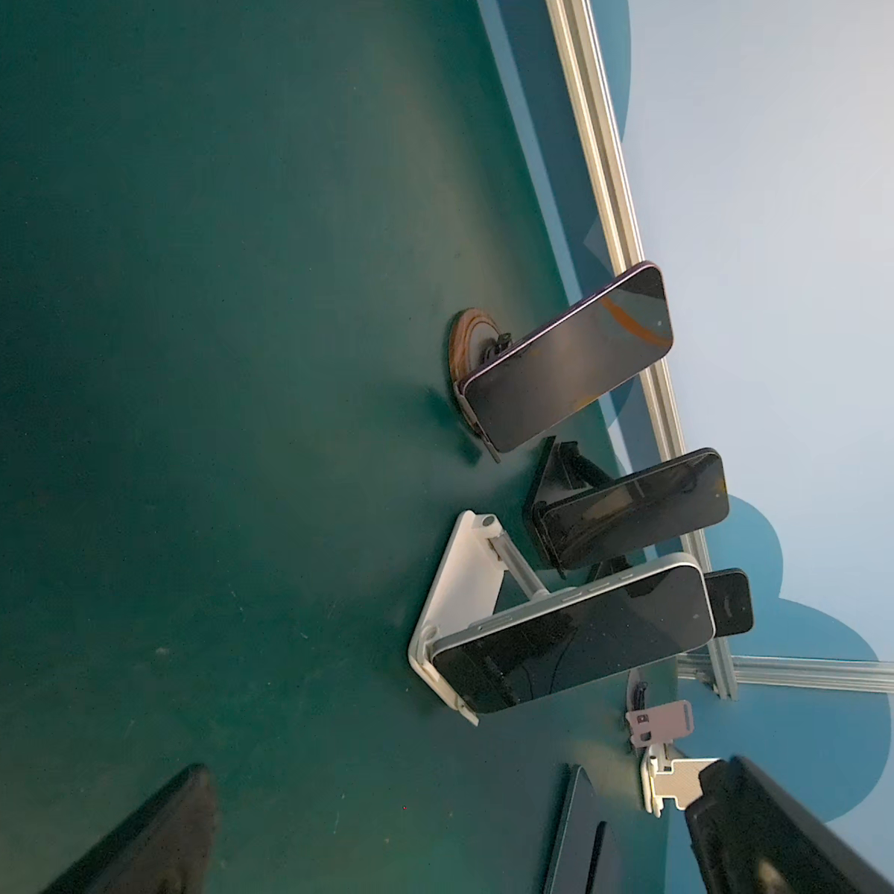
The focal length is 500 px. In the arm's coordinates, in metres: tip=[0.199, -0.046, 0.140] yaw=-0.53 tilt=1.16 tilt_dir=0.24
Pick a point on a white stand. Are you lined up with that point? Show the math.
White stand: pixel (453, 587)
Spot straight below the gripper: (128, 695)
Error right in the picture ≈ 0.169 m
Error up in the picture ≈ 0.034 m
Picture right, in the arm's axes = (cos(yaw), sin(yaw)) = (cos(-0.53), sin(-0.53)) = (0.863, -0.506)
Picture up, in the arm's axes = (-sin(yaw), cos(yaw)) = (0.506, 0.863)
Move = error right × picture right + error up × picture up = 0.169 × (0.863, -0.506) + 0.034 × (0.506, 0.863) = (0.163, -0.056) m
Target = tip + move = (0.199, -0.046) + (0.163, -0.056) = (0.362, -0.102) m
Distance to move = √(0.163² + (-0.056)²) = 0.172 m
Lined up (within 0.02 m)? 0.172 ≥ 0.02, so no
